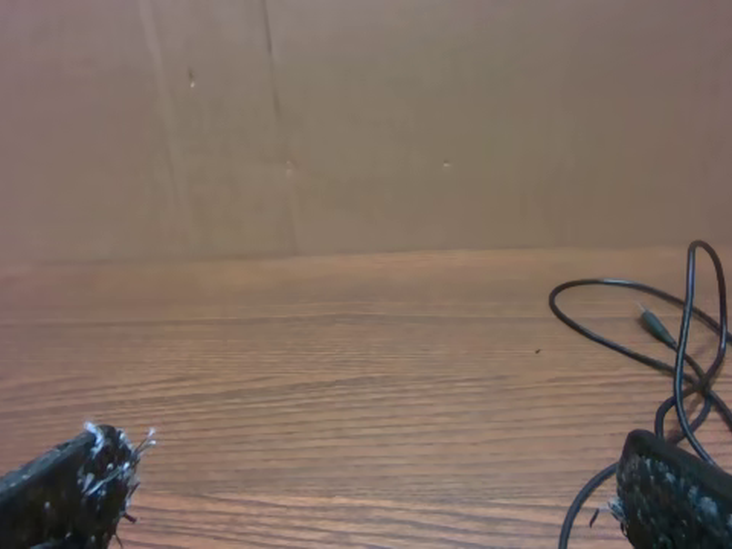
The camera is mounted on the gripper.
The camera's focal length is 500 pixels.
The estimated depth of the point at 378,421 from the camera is 0.36 m.
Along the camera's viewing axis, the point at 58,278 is 0.65 m out.
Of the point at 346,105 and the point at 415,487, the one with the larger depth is the point at 346,105.
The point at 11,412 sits 0.41 m from the camera.
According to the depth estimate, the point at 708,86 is 0.52 m from the camera.
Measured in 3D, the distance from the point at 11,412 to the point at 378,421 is 0.30 m.
